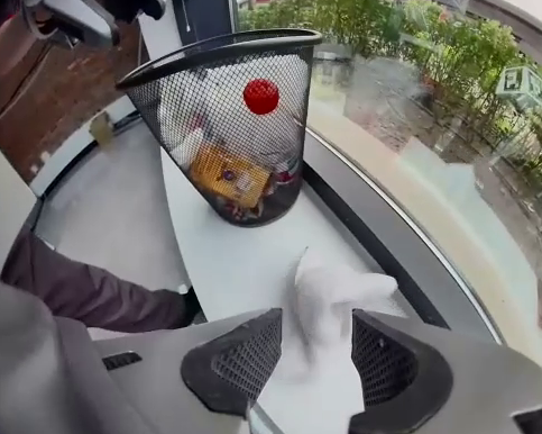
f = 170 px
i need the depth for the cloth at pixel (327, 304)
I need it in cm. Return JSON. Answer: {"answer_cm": 18}
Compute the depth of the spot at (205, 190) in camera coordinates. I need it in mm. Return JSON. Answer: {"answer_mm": 237}
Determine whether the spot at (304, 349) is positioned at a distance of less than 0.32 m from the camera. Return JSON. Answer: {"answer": true}
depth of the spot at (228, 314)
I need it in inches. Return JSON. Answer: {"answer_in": 9}
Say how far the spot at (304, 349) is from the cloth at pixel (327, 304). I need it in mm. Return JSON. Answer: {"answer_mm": 71}
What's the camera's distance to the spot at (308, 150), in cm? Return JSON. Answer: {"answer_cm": 31}
